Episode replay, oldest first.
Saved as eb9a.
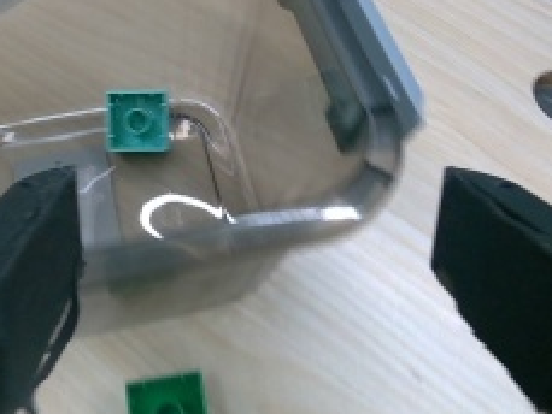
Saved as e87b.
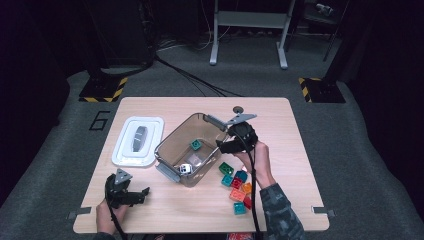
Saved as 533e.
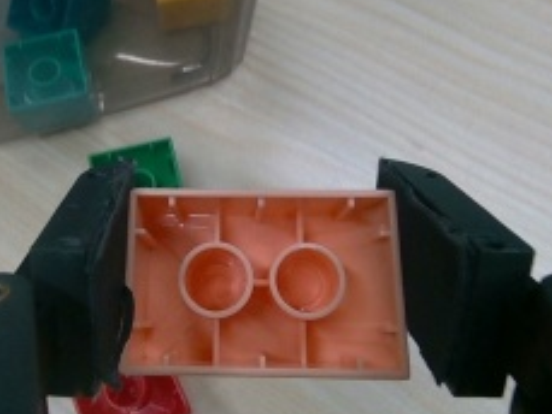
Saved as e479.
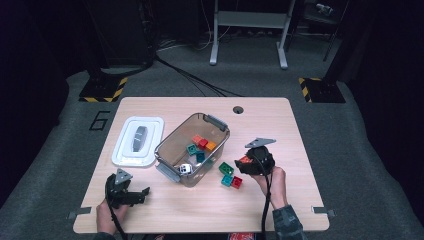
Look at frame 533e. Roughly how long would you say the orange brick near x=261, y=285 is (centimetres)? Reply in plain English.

4.5 centimetres, roughly.

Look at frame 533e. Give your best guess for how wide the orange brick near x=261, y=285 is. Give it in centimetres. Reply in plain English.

The orange brick near x=261, y=285: about 2.9 centimetres.

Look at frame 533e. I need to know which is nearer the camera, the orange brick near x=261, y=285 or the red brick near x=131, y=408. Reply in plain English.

The orange brick is the nearer one.

